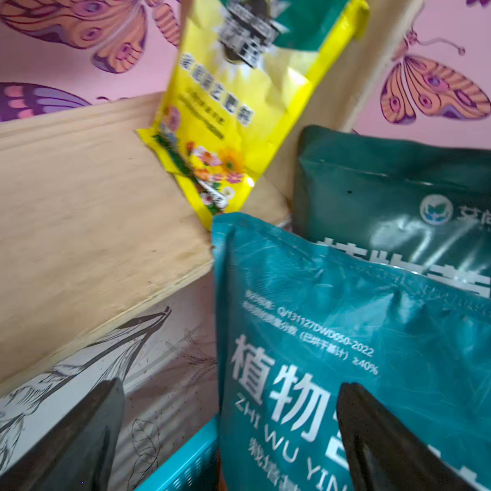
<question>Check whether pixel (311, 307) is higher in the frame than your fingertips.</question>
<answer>Yes.</answer>
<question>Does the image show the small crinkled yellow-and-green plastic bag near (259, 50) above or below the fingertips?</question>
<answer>In the image, the small crinkled yellow-and-green plastic bag near (259, 50) is above the fingertips.</answer>
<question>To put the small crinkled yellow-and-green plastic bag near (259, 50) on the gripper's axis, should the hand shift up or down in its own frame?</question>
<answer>In gripper coordinates, the vertical direction toward the small crinkled yellow-and-green plastic bag near (259, 50) is up.</answer>
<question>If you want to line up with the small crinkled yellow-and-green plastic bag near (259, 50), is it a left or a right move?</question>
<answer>The side of the gripper that the small crinkled yellow-and-green plastic bag near (259, 50) is on is the right.</answer>
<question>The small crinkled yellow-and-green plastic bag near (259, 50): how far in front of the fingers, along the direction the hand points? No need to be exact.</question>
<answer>Measured along the approach axis, the fingertips are short of the small crinkled yellow-and-green plastic bag near (259, 50) by 5 in.</answer>
